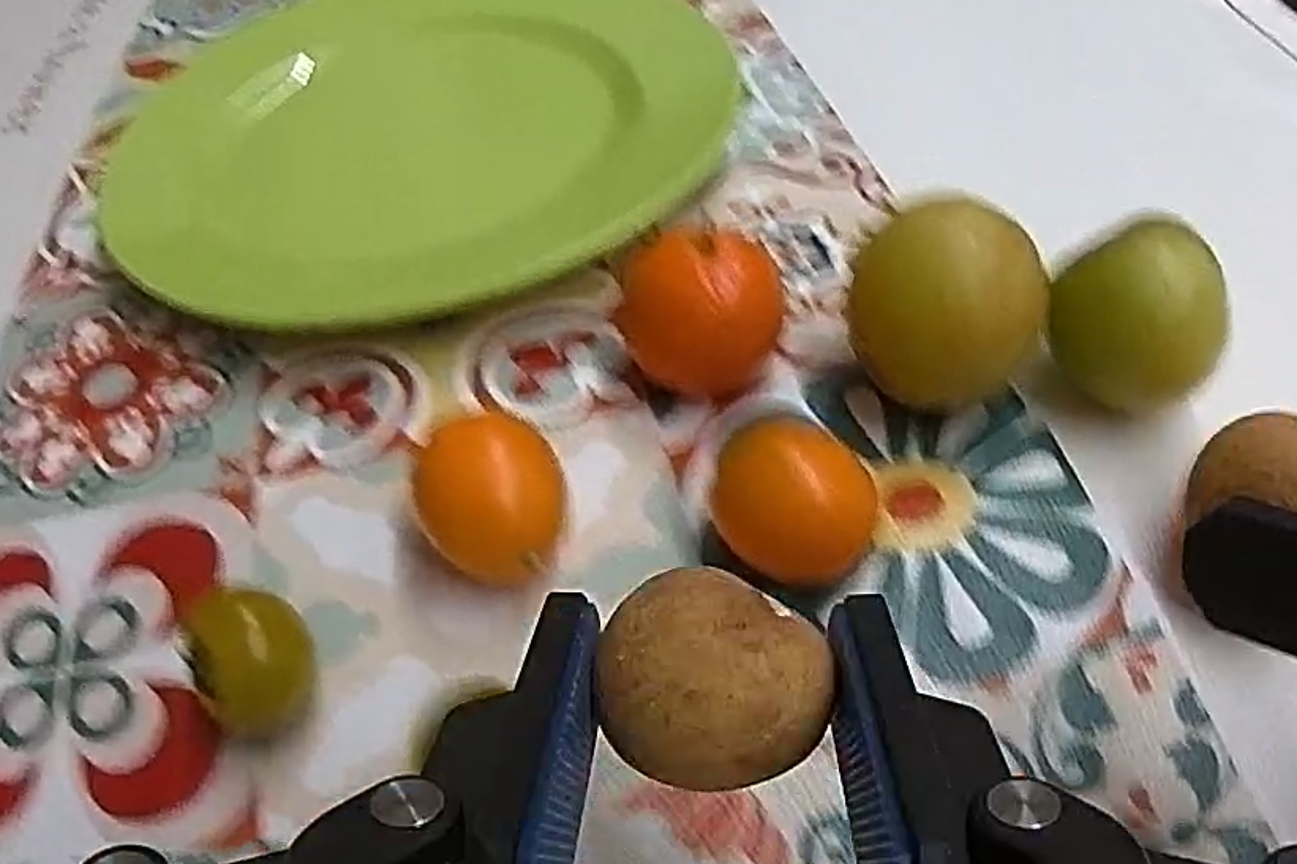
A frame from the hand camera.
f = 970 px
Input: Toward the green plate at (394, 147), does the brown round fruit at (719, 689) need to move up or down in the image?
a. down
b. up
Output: b
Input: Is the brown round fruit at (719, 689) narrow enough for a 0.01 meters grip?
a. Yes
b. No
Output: b
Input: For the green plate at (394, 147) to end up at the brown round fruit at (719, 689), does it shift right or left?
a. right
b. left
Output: a
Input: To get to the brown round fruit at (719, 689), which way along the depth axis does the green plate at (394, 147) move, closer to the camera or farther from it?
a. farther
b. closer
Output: b
